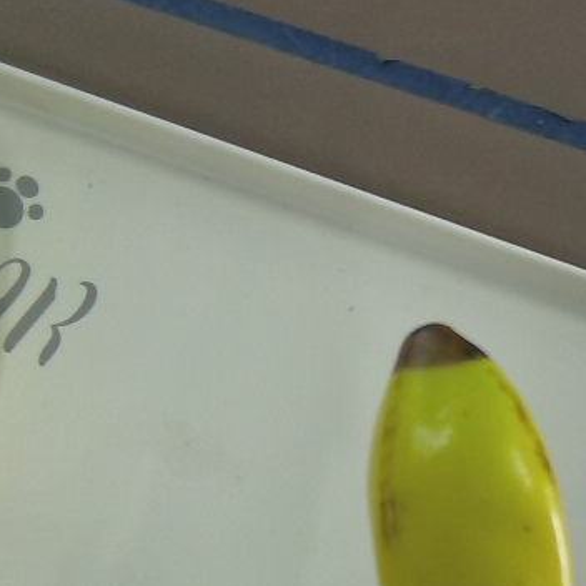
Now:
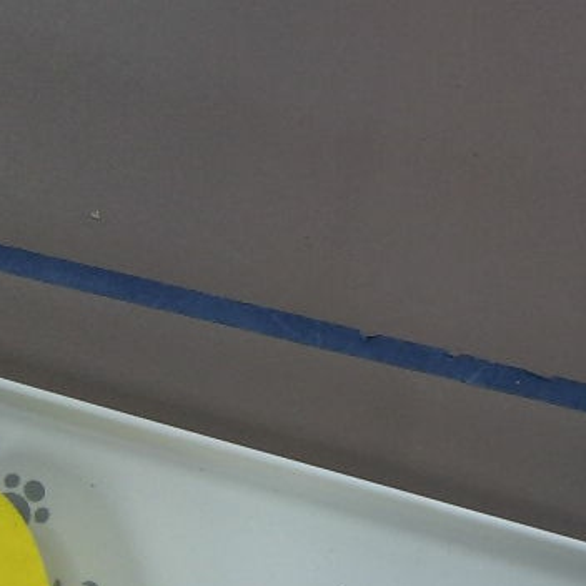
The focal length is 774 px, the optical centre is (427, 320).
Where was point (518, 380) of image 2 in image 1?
[544, 120]
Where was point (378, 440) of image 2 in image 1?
[394, 167]
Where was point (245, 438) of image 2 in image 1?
[254, 153]
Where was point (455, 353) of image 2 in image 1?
[480, 87]
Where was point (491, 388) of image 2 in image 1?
[516, 126]
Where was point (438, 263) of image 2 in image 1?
out of view
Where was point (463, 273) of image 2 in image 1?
[495, 5]
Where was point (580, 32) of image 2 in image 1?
out of view
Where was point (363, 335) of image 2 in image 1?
[385, 59]
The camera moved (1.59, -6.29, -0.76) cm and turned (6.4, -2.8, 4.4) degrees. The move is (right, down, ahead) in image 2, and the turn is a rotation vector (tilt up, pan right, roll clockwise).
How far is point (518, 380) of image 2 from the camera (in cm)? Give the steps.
Match in image 1: (544, 120)
Lens distortion: small
Without the rotation = (544, 120) rotated by (-6.4, 2.8, -4.4) degrees = (568, 199)
Parallax in y = 199 - 380 = -181 px
Pixels from centre = 199 - 320 = -121 px
Depth = (focal length × move down - pixels from centre × move ahead) / parallax = (774 × (-6.29) - (-121) × (-0.76)) / (-181) = (-4868.46 - 91.96) / (-181) = -4960.42 / (-181) = 27.4 cm
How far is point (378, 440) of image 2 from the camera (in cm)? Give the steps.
Match in image 1: (394, 167)
Lens distortion: small
Without the rotation = (394, 167) rotated by (-6.4, 2.8, -4.4) degrees = (424, 257)
Parallax in y = 257 - 440 = -183 px
Pixels from centre = 257 - 320 = -63 px
Depth = (focal length × move down - pixels from centre × move ahead) / parallax = (774 × (-6.29) - (-63) × (-0.76)) / (-183) = (-4868.46 - 47.88) / (-183) = -4916.34 / (-183) = 26.9 cm
